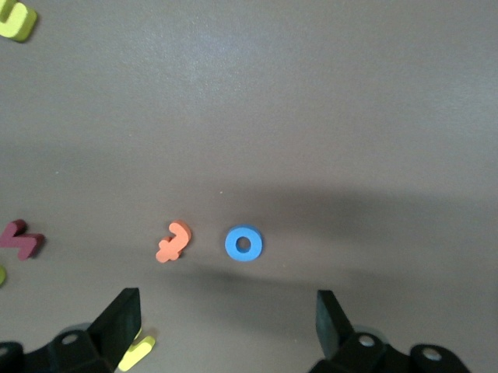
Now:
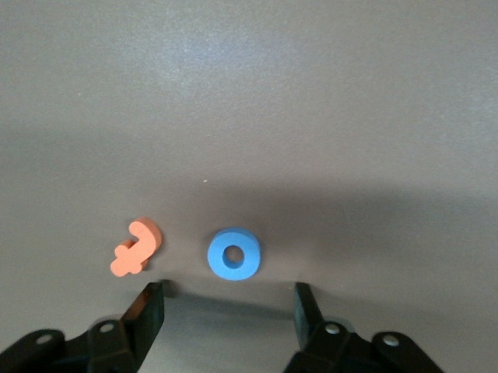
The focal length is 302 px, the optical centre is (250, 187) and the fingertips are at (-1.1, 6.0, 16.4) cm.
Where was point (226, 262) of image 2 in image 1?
[238, 249]
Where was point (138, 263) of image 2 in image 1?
[176, 252]
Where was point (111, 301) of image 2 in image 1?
[157, 281]
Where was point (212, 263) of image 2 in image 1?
[228, 250]
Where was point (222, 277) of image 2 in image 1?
[235, 259]
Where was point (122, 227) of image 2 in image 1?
[162, 227]
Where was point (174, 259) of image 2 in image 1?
[201, 248]
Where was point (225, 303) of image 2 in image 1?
[238, 278]
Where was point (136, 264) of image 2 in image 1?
[174, 253]
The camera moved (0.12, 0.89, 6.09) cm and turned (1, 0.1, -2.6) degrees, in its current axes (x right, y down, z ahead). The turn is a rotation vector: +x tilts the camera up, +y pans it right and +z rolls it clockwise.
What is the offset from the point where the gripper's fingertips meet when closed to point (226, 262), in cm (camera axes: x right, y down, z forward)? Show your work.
In image 1: (238, 249)
Lens distortion: small
Without the rotation = (238, 249) rotated by (-1, -0.1, 2.6) degrees = (234, 254)
Shift in x = 234 - 226 = 8 px, too small to triangulate
Depth ~ 14.5 cm
Right of the camera = (x - centre x) * depth / focal length = (226 - 250) * 14.5 / 302 = -1.2 cm
Down from the camera = (y - centre y) * depth / focal length = (262 - 187) * 14.5 / 302 = 3.6 cm
Offset = (right, down, depth) - fingertips = (-1.2, 3.6, 14.5) - (-1.1, 6.0, 16.4) = (-0.1, -2.4, -1.9) cm
Between the fingers? no
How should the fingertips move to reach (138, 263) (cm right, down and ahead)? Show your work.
In image 1: (176, 252)
Lens distortion: small
Without the rotation = (176, 252) rotated by (-1, -0.1, 2.6) degrees = (172, 254)
Shift in x = 172 - 138 = 34 px
Pixels from centre = 172 - 250 = -78 px
Depth = (focal length * move right - pixels from centre * move ahead) / shift = (302 * 0.12 - (-78) * 6.09) / 34 = (36.24 - (-475.02)) / 34 = 511.26 / 34 = 15.0 cm
Right of the camera = (x - centre x) * depth / focal length = (138 - 250) * 15.0 / 302 = -5.6 cm
Down from the camera = (y - centre y) * depth / focal length = (263 - 187) * 15.0 / 302 = 3.8 cm
Offset = (right, down, depth) - fingertips = (-5.6, 3.8, 15.0) - (-1.1, 6.0, 16.4) = (-4.5, -2.2, -1.4) cm
Between the fingers? no
